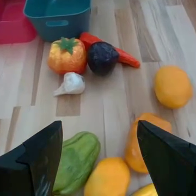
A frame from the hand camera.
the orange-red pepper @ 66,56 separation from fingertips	24 centimetres
